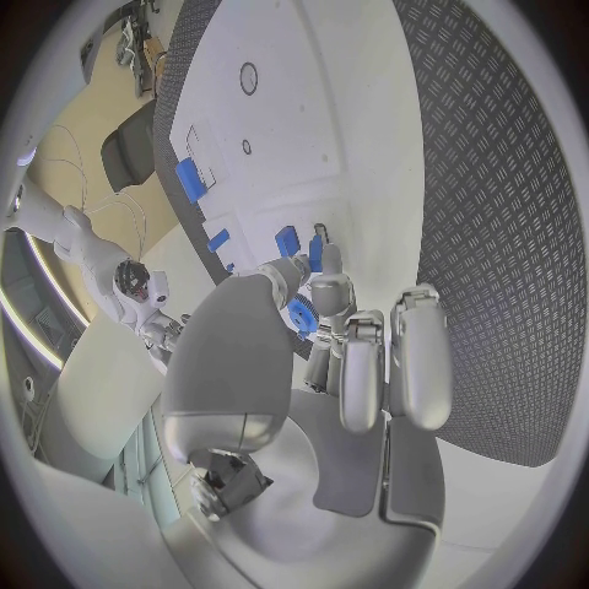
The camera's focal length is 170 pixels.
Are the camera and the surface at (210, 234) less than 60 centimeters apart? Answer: Yes.
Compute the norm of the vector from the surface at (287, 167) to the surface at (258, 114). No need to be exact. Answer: Approximately 5 centimeters.
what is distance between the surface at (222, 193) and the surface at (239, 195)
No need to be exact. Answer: Approximately 5 centimeters.
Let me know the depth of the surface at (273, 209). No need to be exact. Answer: Approximately 16 centimeters.
